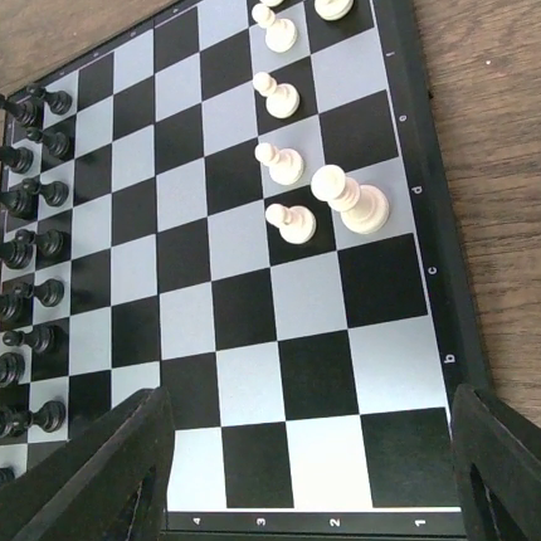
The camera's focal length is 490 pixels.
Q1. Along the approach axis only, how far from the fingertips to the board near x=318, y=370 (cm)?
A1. about 8.1 cm

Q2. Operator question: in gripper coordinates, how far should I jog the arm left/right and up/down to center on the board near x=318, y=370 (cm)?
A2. 0.3 cm to the right, 5.5 cm down

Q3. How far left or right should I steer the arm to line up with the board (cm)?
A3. 0.3 cm to the right

